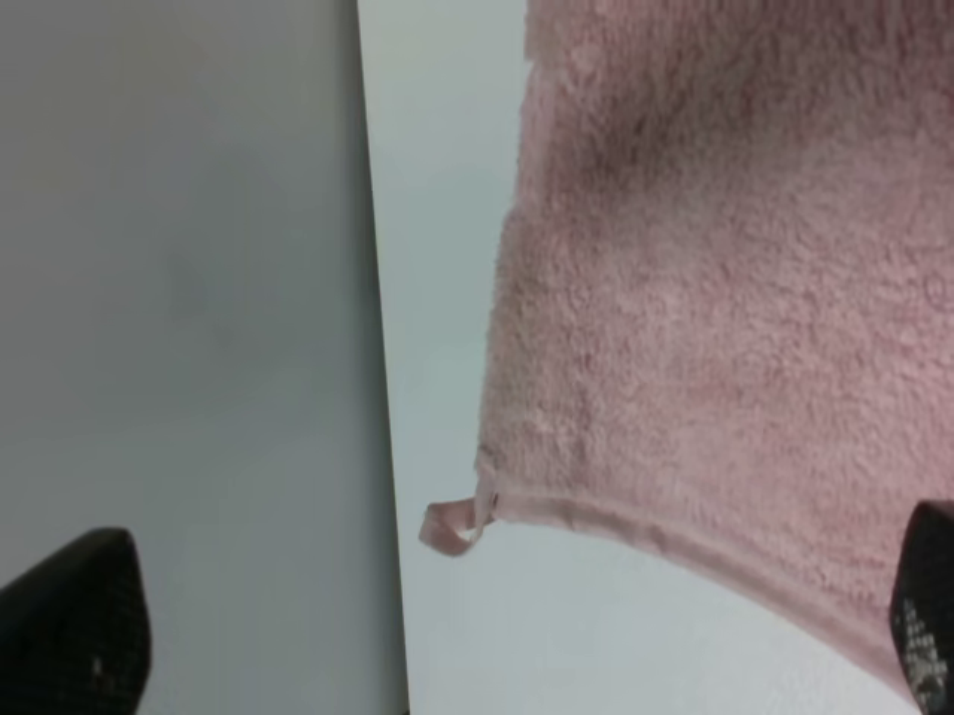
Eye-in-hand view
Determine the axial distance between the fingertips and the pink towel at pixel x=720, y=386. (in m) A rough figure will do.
Along the tool axis, the pink towel sits beyond the tool tip by 0.04 meters.
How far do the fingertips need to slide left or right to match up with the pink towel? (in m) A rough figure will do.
The arm's lateral step to align the jaws with the pink towel is 0.04 meters right.
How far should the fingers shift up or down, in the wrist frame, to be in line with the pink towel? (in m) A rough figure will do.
In the wrist view, the vertical jog that puts the tool tip in line with the pink towel is 0.01 meters up.
